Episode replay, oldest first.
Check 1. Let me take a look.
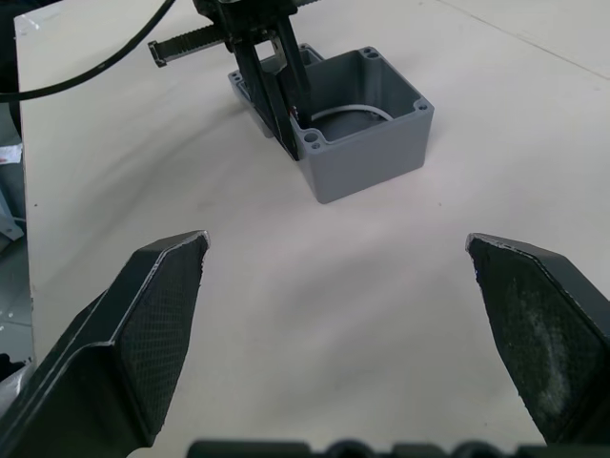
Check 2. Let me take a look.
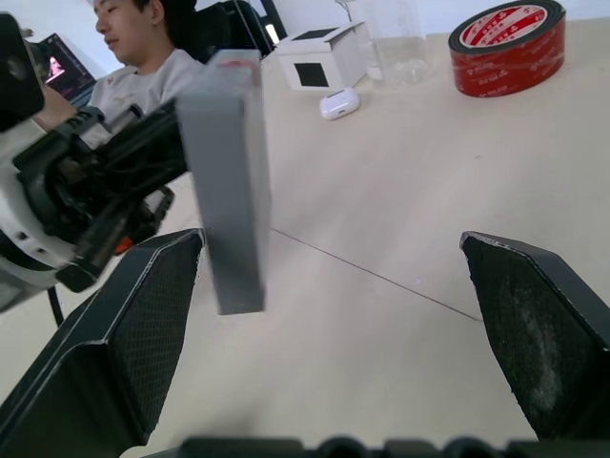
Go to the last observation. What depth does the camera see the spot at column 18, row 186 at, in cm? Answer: Around 14.4 cm.
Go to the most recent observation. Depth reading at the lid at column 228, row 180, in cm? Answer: Its depth is about 10.3 cm.
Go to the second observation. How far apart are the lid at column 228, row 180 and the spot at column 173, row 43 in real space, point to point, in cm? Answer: About 107.6 cm, straight-line.
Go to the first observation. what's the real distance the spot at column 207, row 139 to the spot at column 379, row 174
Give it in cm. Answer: Estimated: 13.2 cm.
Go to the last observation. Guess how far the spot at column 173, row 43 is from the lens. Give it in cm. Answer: I'd say 100.8 cm.
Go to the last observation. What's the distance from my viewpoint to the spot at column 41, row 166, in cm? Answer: Roughly 14.0 cm from the viewpoint.
